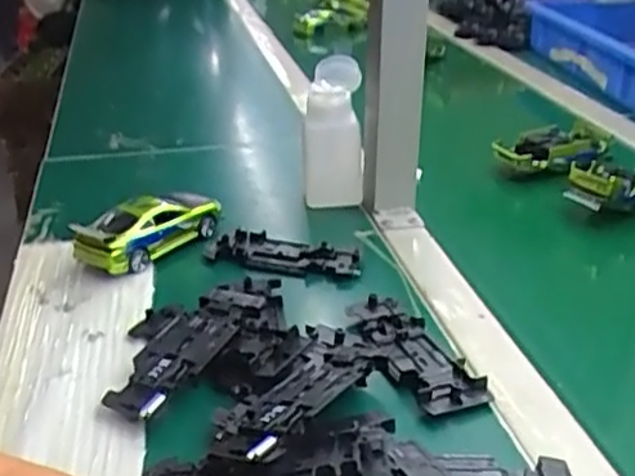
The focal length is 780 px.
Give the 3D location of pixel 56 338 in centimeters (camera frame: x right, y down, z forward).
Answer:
(-18.0, 7.0, 53.9)

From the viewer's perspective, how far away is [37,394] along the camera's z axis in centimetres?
48.7

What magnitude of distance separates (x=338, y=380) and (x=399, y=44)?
0.396 m

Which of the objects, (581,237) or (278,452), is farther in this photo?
(581,237)

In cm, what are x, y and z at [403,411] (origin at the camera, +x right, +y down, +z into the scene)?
(5.1, 10.3, 46.1)

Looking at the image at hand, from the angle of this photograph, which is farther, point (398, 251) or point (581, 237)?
point (581, 237)

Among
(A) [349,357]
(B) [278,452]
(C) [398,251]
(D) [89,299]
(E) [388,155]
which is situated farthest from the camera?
(E) [388,155]

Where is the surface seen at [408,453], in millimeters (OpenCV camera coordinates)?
(48, 112, 403)

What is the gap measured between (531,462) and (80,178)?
0.559 m

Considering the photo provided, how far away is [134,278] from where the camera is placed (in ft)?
2.004

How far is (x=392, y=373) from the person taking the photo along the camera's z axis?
483 millimetres

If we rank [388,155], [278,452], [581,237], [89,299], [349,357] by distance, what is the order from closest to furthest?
[278,452] < [349,357] < [89,299] < [581,237] < [388,155]

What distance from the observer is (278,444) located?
1.310 feet

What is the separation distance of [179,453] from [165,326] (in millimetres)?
125

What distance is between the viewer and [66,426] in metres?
0.459

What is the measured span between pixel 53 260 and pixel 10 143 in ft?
6.369

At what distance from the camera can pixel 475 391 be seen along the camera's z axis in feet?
1.528

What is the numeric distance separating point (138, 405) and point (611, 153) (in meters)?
0.562

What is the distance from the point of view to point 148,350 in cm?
49.7

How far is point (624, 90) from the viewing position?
1.010 metres

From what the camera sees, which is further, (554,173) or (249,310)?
(554,173)

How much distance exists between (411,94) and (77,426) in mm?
516

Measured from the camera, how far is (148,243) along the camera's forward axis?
25.09 inches
